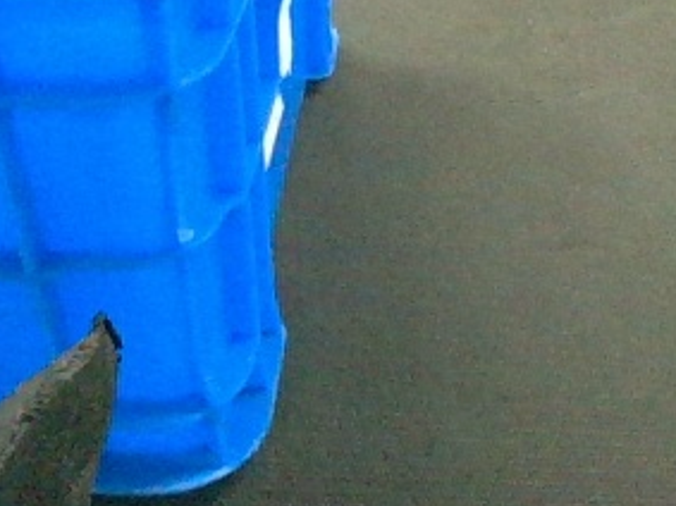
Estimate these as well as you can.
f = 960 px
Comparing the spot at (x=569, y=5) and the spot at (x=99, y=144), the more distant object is the spot at (x=569, y=5).
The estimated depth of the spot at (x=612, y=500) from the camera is 301 millimeters.
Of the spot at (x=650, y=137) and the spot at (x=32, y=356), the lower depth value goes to the spot at (x=32, y=356).
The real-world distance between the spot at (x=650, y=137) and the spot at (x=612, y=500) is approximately 236 millimeters.
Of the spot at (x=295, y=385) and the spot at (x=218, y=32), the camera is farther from the spot at (x=295, y=385).
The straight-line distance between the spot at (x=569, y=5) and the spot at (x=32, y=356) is 468 millimeters.
